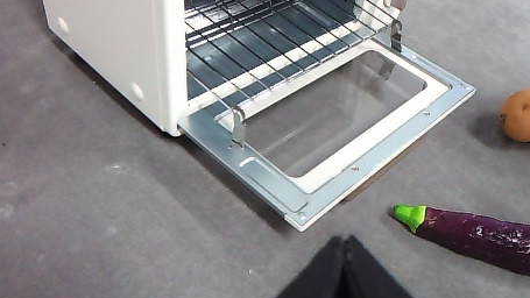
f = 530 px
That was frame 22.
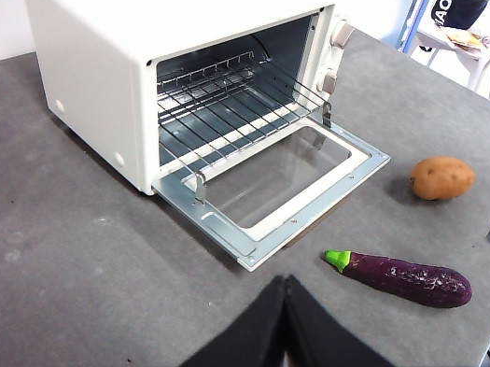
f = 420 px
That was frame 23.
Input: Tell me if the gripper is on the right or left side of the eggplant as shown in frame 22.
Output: left
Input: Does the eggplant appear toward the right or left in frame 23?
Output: right
